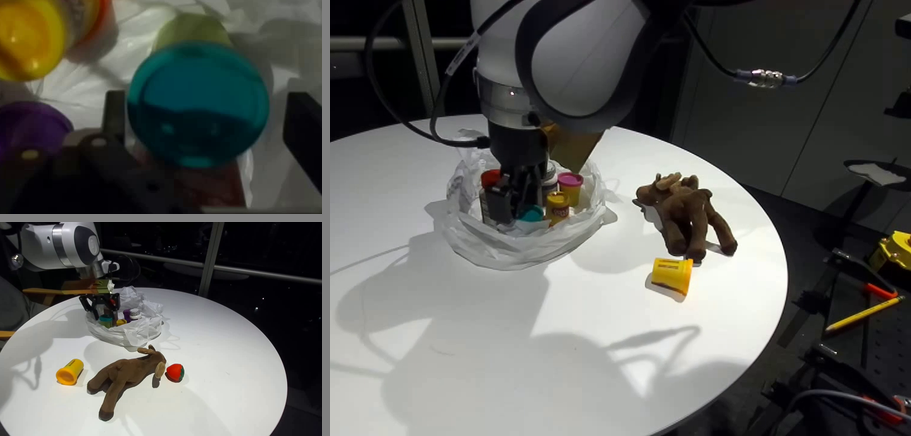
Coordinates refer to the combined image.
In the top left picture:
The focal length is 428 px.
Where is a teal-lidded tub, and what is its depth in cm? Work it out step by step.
Pixel: (197, 106)
Endpoints: (152, 48), (239, 155)
Size in pixels = sqrt((239 - 152)**2 + (155 - 48)**2) = 138 px
Physical size ~ 4.9 cm
Distance from the camera = focal length * physical size / size in pixels = 428 * 4.9 / 138 = 15.2 cm
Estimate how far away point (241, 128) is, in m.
0.150
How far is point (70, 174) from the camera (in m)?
0.115
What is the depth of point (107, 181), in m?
0.101
